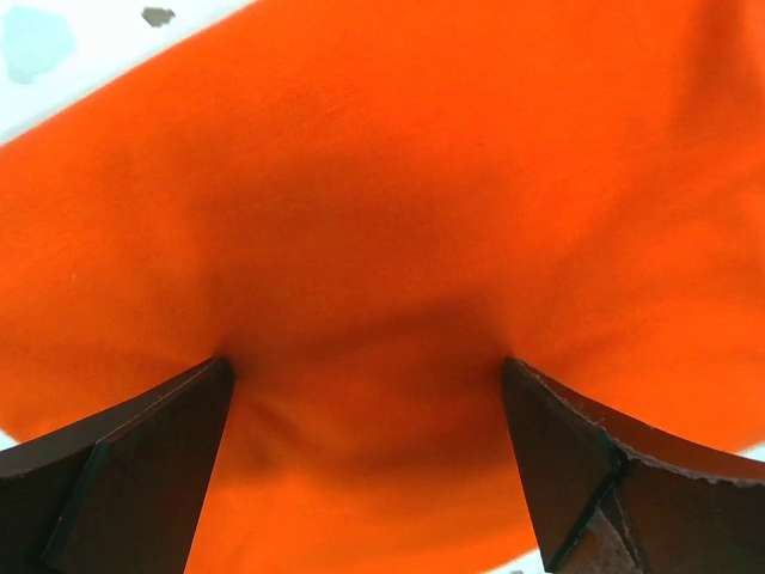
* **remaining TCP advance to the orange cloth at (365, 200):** 29 mm
